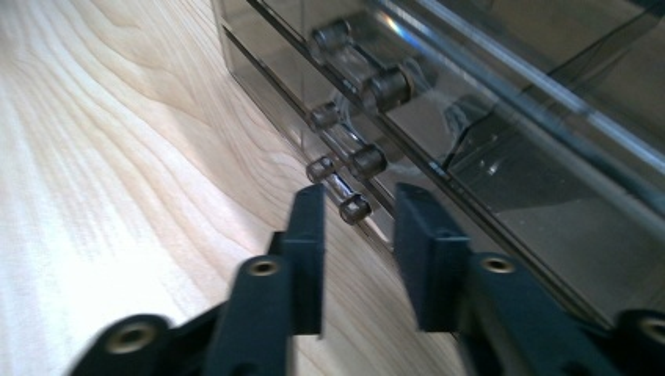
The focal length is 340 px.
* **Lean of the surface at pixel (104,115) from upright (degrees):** 90 deg
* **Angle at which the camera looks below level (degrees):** 59 deg
